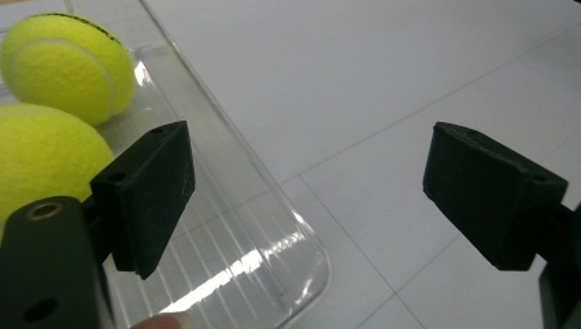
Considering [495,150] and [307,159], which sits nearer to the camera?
[495,150]

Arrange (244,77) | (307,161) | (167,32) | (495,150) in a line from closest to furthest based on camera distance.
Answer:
(495,150) < (307,161) < (244,77) < (167,32)

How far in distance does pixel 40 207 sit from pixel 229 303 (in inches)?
4.23

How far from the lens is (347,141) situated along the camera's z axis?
0.224 metres

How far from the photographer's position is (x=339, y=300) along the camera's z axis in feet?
0.513

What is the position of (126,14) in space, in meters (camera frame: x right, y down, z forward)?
(-0.164, -0.151, 0.295)

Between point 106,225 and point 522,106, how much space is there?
343mm

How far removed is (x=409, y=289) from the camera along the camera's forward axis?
16.4cm

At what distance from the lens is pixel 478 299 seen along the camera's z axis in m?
0.165

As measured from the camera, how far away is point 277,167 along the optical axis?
0.203 m

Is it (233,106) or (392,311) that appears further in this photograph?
(233,106)

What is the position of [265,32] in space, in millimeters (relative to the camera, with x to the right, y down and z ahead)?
(-26, -134, 301)

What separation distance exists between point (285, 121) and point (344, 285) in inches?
4.94

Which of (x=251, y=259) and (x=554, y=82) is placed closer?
(x=251, y=259)

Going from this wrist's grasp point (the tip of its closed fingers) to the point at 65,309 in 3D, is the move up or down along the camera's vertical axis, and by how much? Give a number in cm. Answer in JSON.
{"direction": "down", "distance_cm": 2.6}

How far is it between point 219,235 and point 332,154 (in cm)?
9.6

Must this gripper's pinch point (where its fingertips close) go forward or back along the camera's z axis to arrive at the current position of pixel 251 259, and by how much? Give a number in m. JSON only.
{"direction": "forward", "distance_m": 0.056}

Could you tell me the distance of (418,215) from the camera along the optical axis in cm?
19.2

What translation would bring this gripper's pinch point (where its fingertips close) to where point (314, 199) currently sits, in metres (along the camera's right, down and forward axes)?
(0.011, 0.027, 0.082)

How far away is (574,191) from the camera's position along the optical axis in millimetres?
222

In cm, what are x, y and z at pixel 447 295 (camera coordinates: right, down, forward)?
(8.7, 7.3, 16.4)

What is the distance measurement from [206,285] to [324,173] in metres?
0.101

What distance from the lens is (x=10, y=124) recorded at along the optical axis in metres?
0.119

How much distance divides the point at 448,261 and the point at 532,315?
4.9 cm

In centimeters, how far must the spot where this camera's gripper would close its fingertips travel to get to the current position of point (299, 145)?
11.0

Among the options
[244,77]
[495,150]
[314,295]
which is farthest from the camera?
[244,77]

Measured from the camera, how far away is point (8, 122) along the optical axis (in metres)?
0.119
